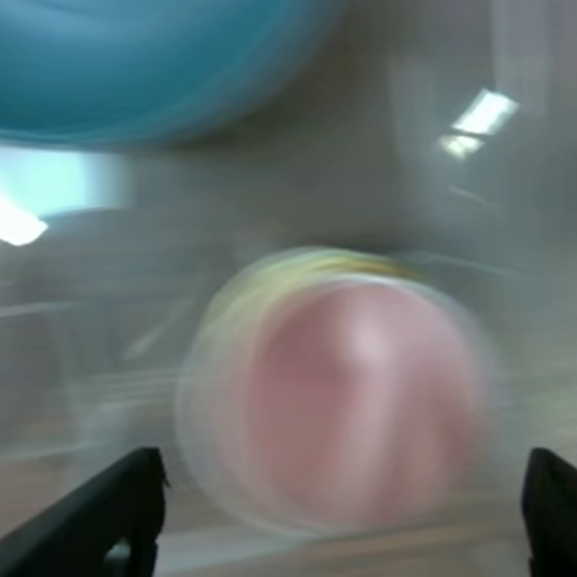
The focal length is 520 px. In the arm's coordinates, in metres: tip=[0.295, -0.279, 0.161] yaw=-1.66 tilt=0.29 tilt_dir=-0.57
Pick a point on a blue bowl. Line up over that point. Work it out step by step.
Blue bowl: at (55, 72)
Spot straight below the gripper: (298, 288)
Offset right in the picture: about -0.101 m
Offset up in the picture: about 0.095 m
Picture right, in the arm's axes = (cos(yaw), sin(yaw)) = (cos(-1.66), sin(-1.66)) = (-0.089, -0.996)
Picture up, in the arm's axes = (-sin(yaw), cos(yaw)) = (0.996, -0.089)
Move = offset right * picture right + offset up * picture up = -0.101 * (-0.089, -0.996) + 0.095 * (0.996, -0.089) = (0.104, 0.092) m
Target = tip + move = (0.295, -0.279) + (0.104, 0.092) = (0.399, -0.187) m
Length of the move = sqrt(0.104^2 + 0.092^2) = 0.139 m
Already lined up (within 0.02 m)? 0.139 >= 0.02, so no
